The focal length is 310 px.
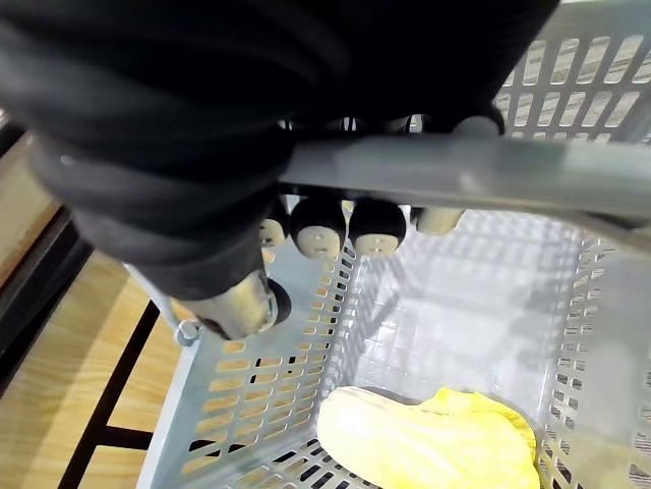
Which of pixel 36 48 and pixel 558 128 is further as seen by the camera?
pixel 558 128

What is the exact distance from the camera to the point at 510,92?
0.20m

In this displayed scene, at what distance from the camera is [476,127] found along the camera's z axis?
0.214 feet

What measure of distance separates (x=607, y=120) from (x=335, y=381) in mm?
312

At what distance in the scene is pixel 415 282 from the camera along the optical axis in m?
0.34

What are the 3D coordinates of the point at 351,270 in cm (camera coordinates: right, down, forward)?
(4.0, 1.6, 35.7)

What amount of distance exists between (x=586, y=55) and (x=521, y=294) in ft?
0.66

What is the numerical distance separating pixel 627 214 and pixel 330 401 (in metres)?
0.30

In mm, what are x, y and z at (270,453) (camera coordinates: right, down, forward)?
(-40, 168, 262)

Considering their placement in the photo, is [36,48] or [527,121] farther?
[527,121]

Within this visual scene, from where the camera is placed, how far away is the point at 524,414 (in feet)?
0.85

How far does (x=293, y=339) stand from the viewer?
27.9 cm

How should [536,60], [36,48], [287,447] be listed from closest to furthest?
[36,48] → [536,60] → [287,447]

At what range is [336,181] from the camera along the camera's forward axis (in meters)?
0.07

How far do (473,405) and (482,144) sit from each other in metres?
0.27

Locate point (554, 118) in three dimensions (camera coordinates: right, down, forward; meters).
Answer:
(0.160, -0.093, 0.205)

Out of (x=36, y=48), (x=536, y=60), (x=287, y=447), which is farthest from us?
(x=287, y=447)

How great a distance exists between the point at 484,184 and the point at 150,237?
0.07 m

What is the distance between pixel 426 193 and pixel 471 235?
294 millimetres

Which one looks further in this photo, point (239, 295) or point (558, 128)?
point (558, 128)

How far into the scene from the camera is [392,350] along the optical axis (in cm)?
32.8

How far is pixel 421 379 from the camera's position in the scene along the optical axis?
0.31m

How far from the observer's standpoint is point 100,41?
35mm
